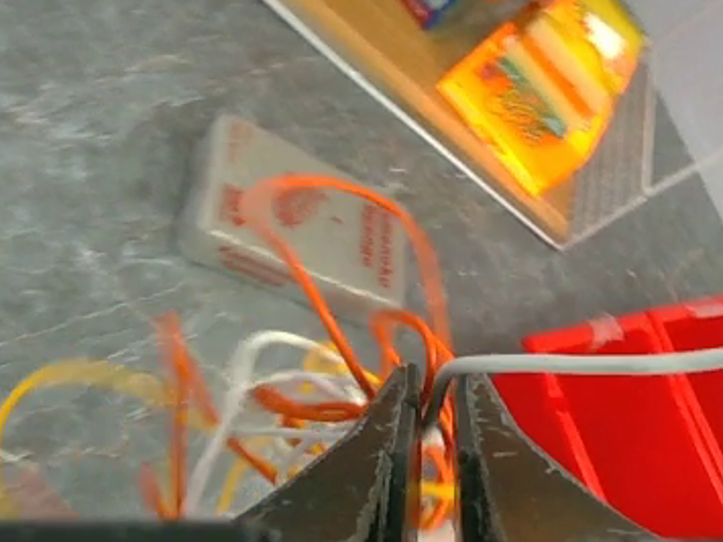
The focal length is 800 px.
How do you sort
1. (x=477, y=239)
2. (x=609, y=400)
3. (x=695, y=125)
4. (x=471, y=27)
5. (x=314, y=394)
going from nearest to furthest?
(x=314, y=394), (x=609, y=400), (x=477, y=239), (x=471, y=27), (x=695, y=125)

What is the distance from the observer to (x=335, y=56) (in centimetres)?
49.2

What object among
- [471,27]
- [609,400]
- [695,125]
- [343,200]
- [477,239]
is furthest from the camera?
[695,125]

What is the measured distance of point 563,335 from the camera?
379 millimetres

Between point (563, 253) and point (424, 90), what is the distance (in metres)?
0.153

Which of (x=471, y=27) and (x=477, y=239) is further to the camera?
(x=471, y=27)

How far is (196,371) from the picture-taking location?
34.3cm

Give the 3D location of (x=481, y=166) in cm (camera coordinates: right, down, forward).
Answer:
(8.1, -7.0, 52.7)

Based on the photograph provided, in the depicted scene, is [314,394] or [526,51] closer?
[314,394]

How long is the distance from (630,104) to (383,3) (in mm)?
206

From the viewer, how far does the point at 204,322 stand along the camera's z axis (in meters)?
0.356

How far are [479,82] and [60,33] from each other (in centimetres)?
26.3

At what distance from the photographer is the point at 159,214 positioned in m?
0.368

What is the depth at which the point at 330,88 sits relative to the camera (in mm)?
482

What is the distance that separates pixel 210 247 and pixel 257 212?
1.06 inches

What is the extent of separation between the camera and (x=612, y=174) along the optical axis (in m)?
0.552

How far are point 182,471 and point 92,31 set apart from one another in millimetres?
212

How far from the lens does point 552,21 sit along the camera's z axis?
1.607ft

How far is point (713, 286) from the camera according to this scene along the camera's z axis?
2.298 ft

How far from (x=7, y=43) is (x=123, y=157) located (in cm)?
6.6

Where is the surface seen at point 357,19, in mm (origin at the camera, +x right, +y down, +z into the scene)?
(-2, -158, 508)

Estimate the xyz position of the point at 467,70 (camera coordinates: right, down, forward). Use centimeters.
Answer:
(7.1, -13.3, 52.9)
